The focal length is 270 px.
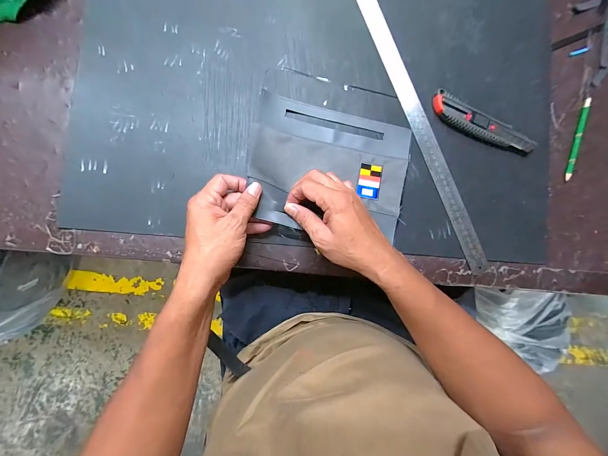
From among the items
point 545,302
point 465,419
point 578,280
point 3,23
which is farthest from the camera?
point 545,302

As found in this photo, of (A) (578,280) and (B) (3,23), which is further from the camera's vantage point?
(A) (578,280)

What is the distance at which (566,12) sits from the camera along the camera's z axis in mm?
436

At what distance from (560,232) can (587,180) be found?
0.095 meters

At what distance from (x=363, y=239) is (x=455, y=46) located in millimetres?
351

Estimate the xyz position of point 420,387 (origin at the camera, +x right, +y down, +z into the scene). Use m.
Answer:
(0.125, 0.172, 0.288)

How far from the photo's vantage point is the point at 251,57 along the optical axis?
0.368m

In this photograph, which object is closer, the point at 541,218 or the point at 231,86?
the point at 231,86

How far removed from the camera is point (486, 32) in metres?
0.412

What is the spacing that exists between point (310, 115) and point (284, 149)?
6.6 centimetres

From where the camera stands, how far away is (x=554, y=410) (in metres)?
0.272

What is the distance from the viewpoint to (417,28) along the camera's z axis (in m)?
0.405

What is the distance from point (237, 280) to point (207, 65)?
12.46 inches

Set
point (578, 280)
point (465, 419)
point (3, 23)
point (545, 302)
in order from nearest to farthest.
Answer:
1. point (465, 419)
2. point (3, 23)
3. point (578, 280)
4. point (545, 302)

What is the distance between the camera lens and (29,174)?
33.4 centimetres

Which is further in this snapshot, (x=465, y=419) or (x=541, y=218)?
(x=541, y=218)

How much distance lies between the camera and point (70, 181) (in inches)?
13.25

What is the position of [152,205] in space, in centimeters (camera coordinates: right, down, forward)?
(-19.8, -2.9, 34.8)

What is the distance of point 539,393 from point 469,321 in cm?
9.1

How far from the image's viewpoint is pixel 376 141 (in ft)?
1.250

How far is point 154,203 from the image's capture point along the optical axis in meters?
0.349

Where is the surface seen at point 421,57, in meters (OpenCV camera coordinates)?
(0.176, -0.254, 0.399)

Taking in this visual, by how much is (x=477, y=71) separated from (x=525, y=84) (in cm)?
8.6
